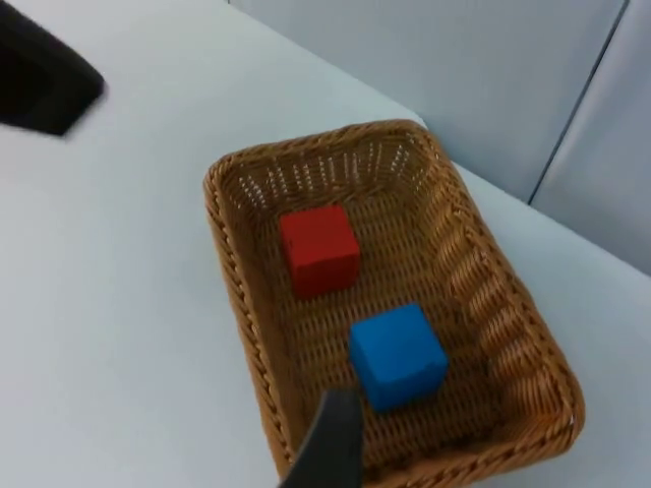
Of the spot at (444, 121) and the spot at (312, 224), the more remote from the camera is the spot at (444, 121).
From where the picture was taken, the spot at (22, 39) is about 0.139 m away.
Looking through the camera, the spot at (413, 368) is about 0.401 m away.
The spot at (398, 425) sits 0.436 m from the camera.
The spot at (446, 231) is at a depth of 0.491 m.
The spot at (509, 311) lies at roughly 0.435 m from the camera.
